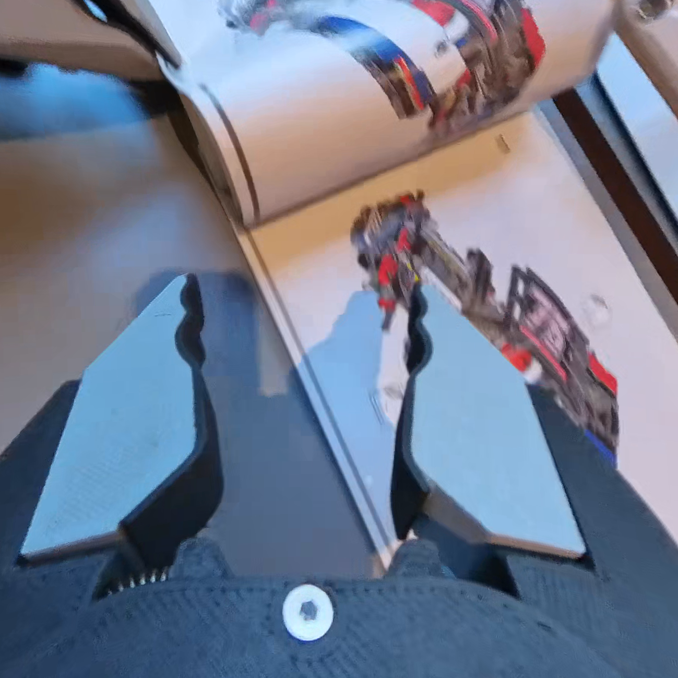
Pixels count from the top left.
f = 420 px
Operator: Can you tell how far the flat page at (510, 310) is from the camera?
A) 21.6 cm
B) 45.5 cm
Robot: A)
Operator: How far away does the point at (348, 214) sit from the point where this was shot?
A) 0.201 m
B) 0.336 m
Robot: A)
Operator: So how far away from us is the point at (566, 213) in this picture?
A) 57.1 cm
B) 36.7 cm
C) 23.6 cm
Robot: C)
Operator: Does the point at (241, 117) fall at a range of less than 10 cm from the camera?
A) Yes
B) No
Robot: B)
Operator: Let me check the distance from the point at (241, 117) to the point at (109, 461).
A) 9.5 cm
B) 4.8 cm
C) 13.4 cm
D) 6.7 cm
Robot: C)
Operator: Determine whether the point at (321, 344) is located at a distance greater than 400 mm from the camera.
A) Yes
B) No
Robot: B)
